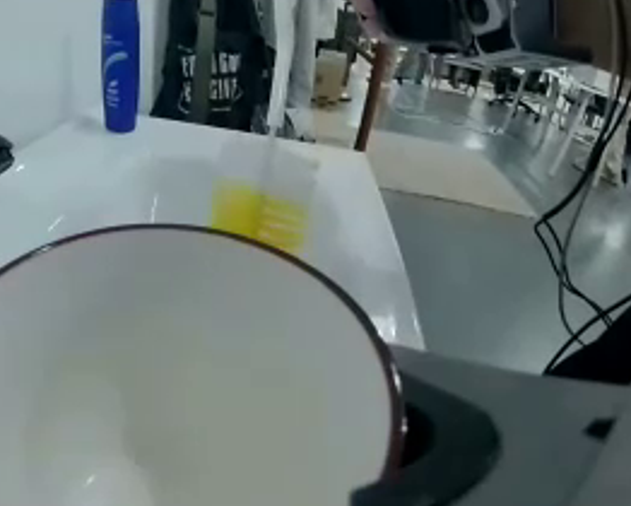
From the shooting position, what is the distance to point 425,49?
8.89 inches

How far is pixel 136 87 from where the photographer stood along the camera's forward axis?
39.1 centimetres

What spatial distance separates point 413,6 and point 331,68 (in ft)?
8.919

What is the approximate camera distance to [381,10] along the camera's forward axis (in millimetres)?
196

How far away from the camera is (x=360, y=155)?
52.9 centimetres

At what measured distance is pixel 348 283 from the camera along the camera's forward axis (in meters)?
0.312

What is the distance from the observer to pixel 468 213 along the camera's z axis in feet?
7.145

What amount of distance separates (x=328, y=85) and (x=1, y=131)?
2716mm

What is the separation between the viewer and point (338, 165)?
48.5 centimetres

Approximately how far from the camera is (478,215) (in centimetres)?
218.3

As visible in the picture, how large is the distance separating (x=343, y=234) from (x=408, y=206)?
5.753 feet

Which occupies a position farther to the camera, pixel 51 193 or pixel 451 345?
pixel 451 345

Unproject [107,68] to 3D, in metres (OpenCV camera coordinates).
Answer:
(-0.244, -0.228, 0.357)

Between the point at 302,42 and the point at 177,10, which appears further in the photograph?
the point at 302,42

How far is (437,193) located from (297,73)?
4.209 ft

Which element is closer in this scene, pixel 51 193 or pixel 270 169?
pixel 51 193

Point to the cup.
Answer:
[148, 446]

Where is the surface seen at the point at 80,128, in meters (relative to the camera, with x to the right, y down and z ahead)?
(-0.297, -0.157, 0.384)
